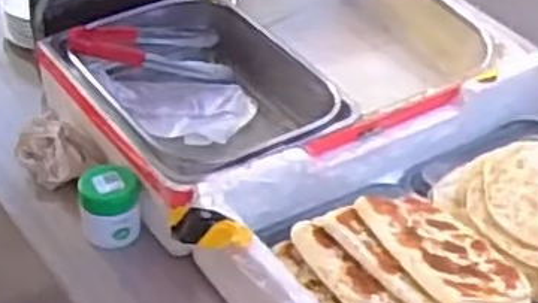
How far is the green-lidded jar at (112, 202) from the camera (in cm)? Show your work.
Edge pixels: (108, 164), (108, 251)
True size ≈ 10.9 cm
Size in pixels = 251 − 164 = 87 px
Focal length ≈ 920 px
Depth = focal length × true size / size in pixels = 920 × 10.9 / 87 = 115.3 cm
